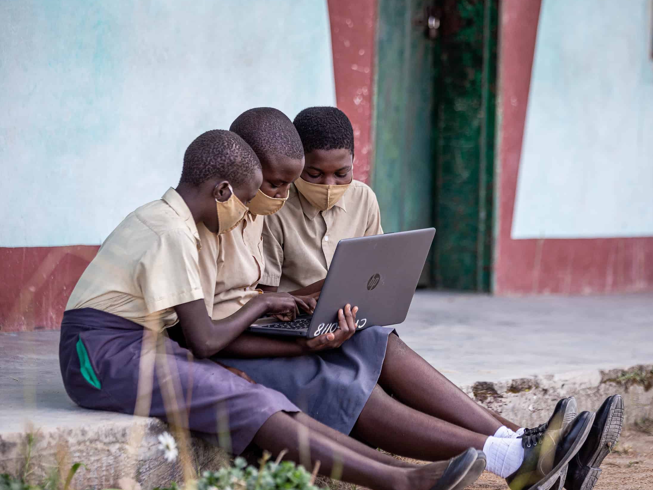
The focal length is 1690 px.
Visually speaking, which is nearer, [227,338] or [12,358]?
[227,338]

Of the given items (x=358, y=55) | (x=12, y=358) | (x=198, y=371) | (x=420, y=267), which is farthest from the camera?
(x=358, y=55)

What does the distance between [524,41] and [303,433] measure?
685cm

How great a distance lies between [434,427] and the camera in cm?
478

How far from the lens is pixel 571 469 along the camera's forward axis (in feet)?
17.0

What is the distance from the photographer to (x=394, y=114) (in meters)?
10.9

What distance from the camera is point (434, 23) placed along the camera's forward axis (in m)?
11.0

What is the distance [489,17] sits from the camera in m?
10.6

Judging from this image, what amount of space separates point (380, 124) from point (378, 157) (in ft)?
0.70

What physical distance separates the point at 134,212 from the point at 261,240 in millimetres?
893

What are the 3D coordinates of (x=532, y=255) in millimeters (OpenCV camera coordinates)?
(1371, 68, 11202)

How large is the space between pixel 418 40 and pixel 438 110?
1.64 ft

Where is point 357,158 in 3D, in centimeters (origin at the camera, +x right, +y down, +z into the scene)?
(18, -50, 967)

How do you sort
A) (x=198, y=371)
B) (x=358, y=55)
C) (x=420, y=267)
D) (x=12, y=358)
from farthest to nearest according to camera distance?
(x=358, y=55)
(x=12, y=358)
(x=420, y=267)
(x=198, y=371)

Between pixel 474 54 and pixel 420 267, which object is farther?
pixel 474 54

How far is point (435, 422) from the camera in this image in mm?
4820

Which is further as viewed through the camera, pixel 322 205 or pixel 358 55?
pixel 358 55

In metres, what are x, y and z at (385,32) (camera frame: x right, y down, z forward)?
(0.37, -1.34, 10.61)

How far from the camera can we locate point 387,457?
14.7 ft

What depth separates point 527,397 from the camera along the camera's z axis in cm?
641

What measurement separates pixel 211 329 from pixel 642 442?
108 inches

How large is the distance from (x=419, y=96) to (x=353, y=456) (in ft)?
23.1

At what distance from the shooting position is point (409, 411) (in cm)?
487
